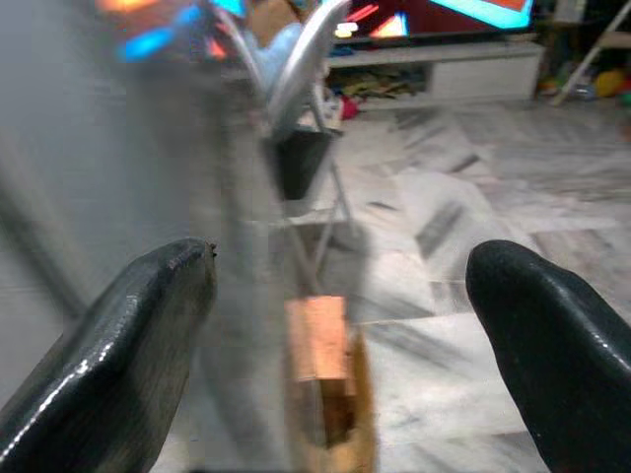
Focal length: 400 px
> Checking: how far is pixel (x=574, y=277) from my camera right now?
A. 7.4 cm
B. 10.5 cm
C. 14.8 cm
A
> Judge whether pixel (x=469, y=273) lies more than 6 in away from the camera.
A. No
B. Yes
A
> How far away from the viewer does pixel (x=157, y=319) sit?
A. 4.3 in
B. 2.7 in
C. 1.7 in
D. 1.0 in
B
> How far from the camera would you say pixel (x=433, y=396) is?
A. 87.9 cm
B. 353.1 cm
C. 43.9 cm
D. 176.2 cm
A
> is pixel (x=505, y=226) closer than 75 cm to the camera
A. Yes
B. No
B
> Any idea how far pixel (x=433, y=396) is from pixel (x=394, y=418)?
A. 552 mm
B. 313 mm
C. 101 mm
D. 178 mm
C
